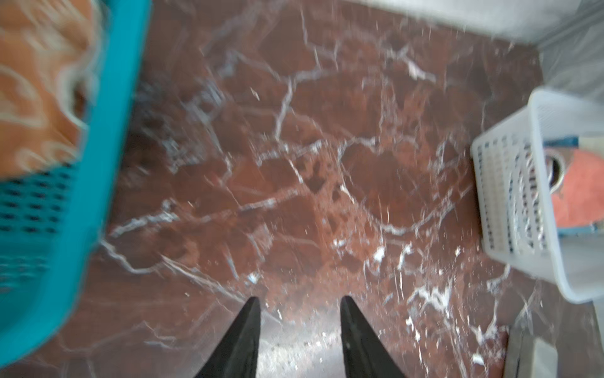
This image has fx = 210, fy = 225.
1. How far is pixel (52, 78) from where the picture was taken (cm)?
14.8 cm
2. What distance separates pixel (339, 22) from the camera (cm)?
32.1 cm
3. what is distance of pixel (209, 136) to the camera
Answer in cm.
23.8 cm
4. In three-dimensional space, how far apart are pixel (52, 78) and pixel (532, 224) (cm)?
52.0 cm
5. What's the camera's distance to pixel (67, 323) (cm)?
18.1 cm
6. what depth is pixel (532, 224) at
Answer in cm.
28.7 cm
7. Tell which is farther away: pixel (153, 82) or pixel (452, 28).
Pixel (452, 28)
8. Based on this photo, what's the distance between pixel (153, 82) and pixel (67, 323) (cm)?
22.1 cm
